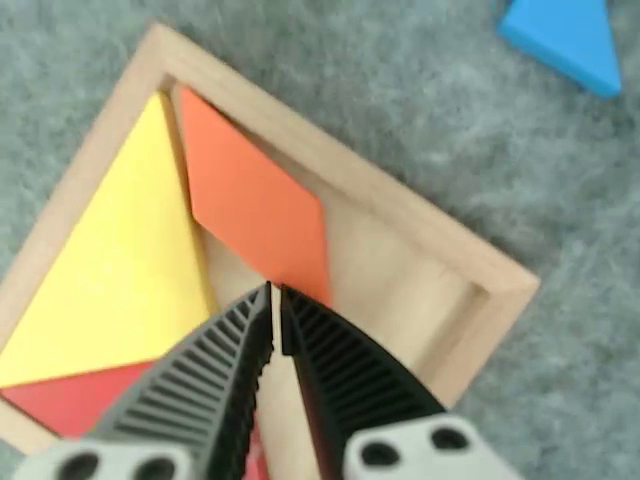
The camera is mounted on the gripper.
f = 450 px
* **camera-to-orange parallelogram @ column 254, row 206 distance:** 4.5 in
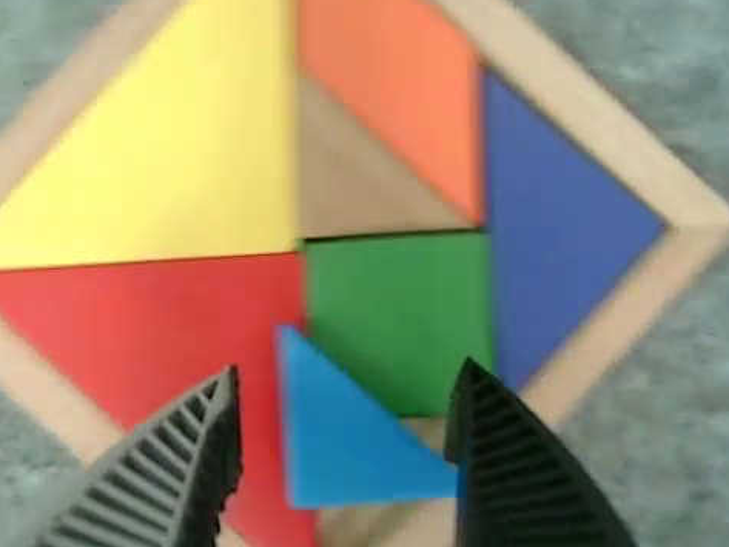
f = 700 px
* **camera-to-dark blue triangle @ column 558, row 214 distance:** 5.3 in
